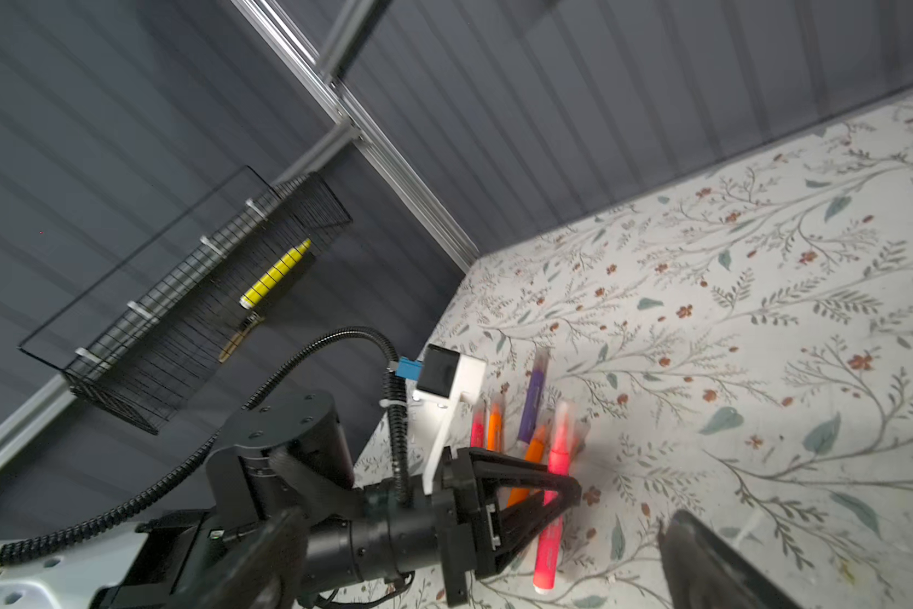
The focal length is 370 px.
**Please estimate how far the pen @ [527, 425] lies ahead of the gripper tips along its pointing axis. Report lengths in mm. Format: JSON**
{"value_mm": 257}

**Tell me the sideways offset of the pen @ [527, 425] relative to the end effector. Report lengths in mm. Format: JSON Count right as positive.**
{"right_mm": 41}

